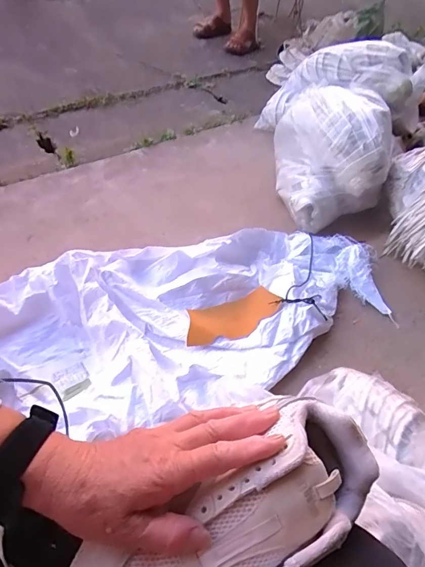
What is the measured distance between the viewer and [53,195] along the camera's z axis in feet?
3.966

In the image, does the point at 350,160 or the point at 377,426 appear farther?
the point at 350,160

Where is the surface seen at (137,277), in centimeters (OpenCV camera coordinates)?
(-19.5, -1.6, 101.3)

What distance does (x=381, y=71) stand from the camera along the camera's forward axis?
1.297 meters

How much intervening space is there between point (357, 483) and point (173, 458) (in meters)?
0.153

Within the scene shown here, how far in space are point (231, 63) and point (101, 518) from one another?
2.396 m

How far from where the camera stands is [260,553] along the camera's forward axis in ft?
0.882

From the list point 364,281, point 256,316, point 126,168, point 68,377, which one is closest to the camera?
point 68,377

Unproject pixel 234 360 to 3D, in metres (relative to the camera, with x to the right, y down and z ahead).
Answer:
(0.047, 0.165, 0.831)

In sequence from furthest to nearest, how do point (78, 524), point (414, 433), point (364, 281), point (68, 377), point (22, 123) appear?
point (22, 123), point (364, 281), point (68, 377), point (414, 433), point (78, 524)

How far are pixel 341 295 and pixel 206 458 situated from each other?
2.648 ft

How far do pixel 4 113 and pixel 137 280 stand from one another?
3.362 ft

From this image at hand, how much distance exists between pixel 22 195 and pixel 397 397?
1155mm

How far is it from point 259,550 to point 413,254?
3.104ft

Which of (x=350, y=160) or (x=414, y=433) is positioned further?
(x=350, y=160)

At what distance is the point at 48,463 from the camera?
256 millimetres

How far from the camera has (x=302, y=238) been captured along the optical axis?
44.15 inches

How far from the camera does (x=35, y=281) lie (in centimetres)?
87.6

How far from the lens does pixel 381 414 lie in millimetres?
674

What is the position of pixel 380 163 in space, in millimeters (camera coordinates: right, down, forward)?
(457, -325, 1060)

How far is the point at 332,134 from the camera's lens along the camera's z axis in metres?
1.126

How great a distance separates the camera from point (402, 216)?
106.9 centimetres

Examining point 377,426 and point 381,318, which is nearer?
point 377,426
